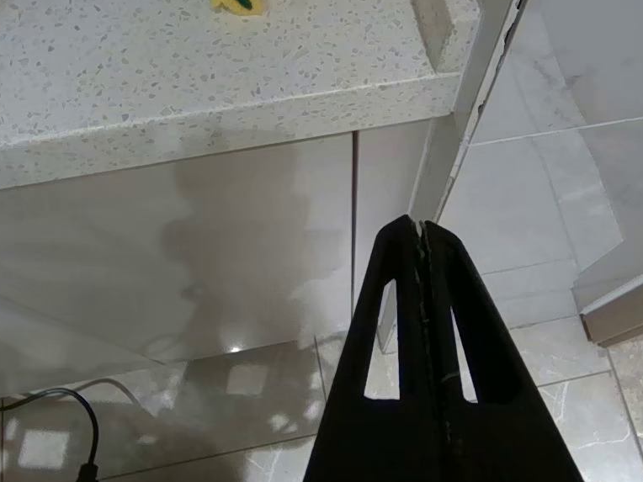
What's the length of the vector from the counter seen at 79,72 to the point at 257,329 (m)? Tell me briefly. Estimated: 0.614 m.
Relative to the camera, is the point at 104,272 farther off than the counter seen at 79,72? yes
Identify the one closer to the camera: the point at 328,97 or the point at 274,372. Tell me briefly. That would be the point at 328,97.
